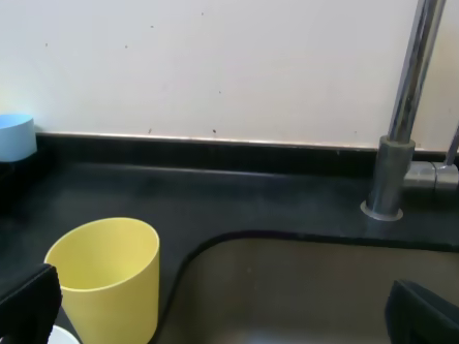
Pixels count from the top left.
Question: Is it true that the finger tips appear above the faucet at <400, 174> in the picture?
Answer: No.

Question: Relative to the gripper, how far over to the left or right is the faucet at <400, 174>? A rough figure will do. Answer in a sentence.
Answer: The horizontal offset in the image from the tool tip to the faucet at <400, 174> is 19 cm right.

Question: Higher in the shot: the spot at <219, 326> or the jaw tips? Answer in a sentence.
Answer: The jaw tips are higher in the shot.

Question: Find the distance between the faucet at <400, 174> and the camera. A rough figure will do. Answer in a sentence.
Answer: The distance from the camera to the faucet at <400, 174> comes out to 38 cm.

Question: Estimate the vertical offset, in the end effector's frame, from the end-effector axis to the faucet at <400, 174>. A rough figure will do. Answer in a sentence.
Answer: The gripper's vertical error to the faucet at <400, 174>, expressed in its own frame, is 10 cm down.

